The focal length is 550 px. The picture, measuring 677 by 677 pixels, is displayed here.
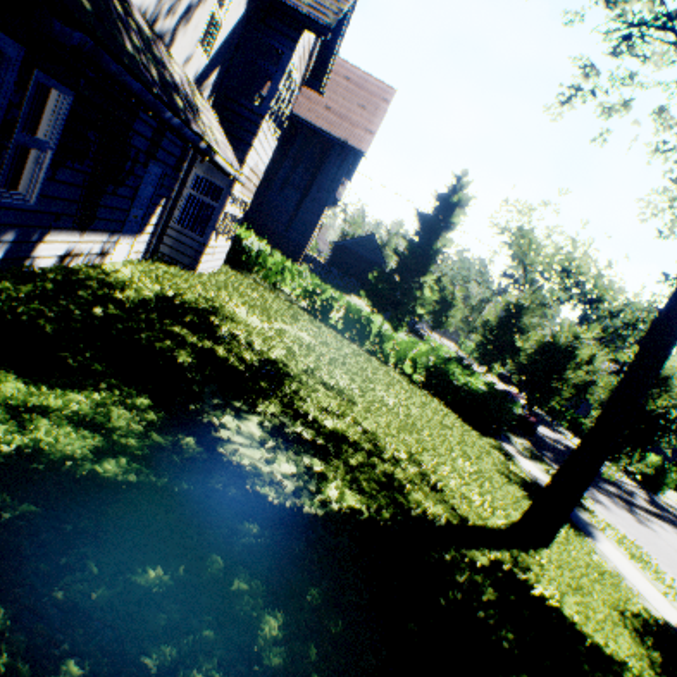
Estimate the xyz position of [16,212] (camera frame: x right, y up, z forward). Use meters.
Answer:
(-4.23, 1.62, 7.13)

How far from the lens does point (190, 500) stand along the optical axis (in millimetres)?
4679

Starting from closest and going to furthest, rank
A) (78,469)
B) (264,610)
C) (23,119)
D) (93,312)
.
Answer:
(264,610) < (78,469) < (23,119) < (93,312)

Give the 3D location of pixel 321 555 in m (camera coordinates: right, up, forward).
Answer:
(-0.18, -2.10, 5.11)

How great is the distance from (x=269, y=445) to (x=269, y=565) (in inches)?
112

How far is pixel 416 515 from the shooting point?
7.93 m

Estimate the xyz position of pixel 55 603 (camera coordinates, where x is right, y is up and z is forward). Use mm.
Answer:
(-1621, -1519, 2882)

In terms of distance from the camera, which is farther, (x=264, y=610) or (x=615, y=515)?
(x=615, y=515)

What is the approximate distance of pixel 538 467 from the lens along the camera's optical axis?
2333 centimetres

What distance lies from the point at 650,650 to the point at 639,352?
5.76 metres

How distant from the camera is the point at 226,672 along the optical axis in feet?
10.1

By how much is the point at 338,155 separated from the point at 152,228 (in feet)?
51.4

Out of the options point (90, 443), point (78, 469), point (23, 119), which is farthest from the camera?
point (23, 119)

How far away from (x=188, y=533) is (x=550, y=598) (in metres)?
6.93

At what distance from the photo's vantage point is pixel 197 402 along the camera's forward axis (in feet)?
23.1

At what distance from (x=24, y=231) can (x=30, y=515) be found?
545 cm

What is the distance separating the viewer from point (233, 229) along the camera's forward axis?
18.0 meters

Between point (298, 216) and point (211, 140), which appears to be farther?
point (298, 216)

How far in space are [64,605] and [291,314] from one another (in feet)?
55.6

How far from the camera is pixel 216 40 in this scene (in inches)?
470

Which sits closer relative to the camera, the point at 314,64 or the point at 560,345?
the point at 314,64

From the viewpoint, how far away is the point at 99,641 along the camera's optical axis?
2801 mm

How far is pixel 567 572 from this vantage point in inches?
440
